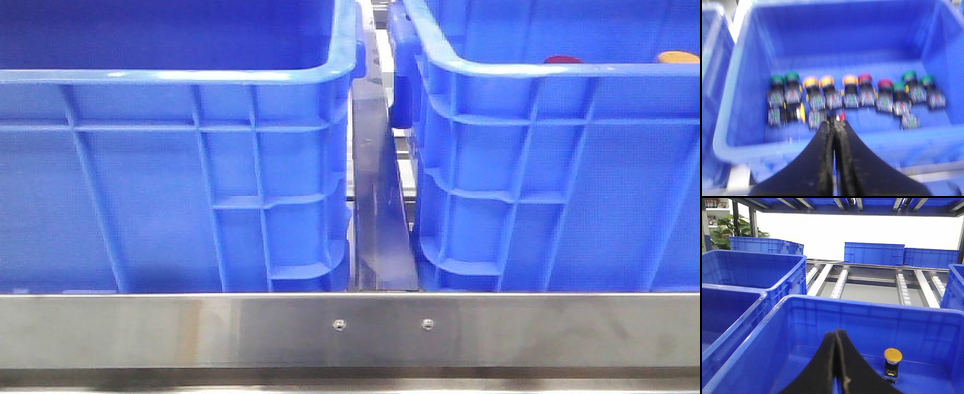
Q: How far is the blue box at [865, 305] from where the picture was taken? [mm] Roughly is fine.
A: 475
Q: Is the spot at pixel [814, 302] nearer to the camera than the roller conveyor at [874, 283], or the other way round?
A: spot at pixel [814, 302]
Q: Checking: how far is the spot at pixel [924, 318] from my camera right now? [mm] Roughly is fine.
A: 461
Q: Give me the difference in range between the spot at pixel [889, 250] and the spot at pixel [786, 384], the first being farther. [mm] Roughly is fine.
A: 966
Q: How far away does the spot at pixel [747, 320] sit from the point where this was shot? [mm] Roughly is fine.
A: 437
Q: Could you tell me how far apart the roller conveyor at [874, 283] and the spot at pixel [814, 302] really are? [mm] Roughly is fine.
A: 695
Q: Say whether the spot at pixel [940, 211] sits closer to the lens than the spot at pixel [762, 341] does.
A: No.
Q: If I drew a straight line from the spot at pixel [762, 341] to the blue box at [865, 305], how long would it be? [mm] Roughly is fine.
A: 238
